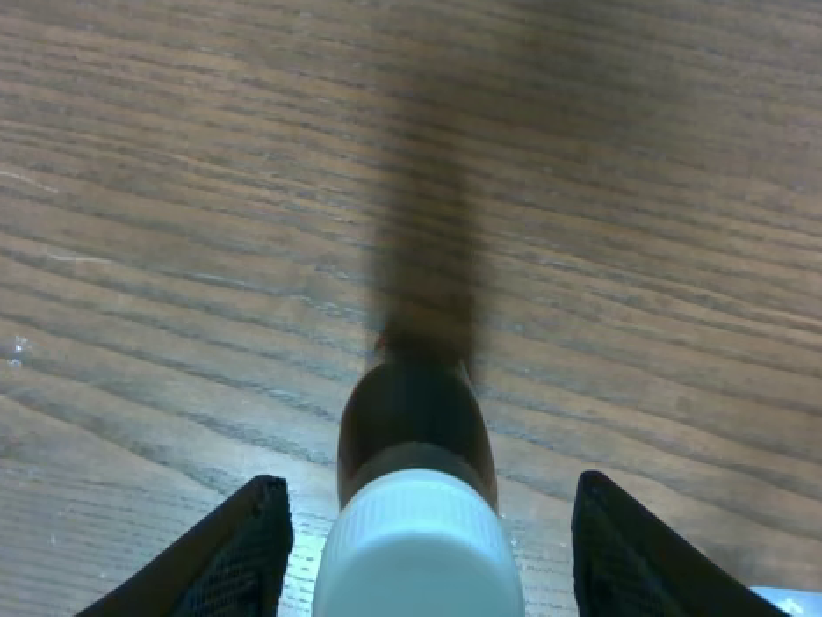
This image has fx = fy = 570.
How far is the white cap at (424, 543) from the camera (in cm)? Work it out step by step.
True size ≈ 2.5 cm
Opposite edges: (327, 543), (508, 543)
Size in pixels = 508 - 327 = 181 px
Distance from the camera = focal length · true size / size in pixels = 570 · 2.5 / 181 = 7.9 cm
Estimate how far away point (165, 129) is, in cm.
18.0
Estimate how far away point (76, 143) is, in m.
0.18
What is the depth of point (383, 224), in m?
0.18
